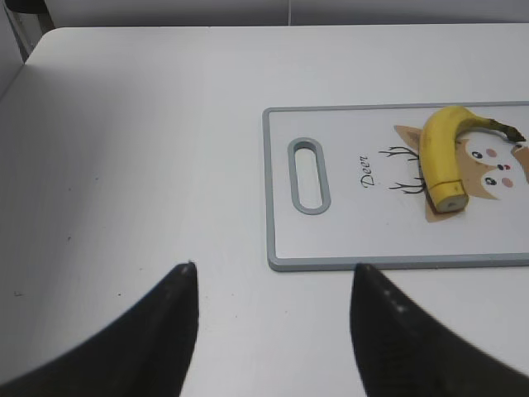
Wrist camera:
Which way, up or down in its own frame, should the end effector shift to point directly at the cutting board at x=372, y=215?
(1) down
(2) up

1

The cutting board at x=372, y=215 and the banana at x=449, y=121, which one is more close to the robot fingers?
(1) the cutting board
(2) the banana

1

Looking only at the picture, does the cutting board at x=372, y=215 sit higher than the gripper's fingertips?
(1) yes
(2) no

1

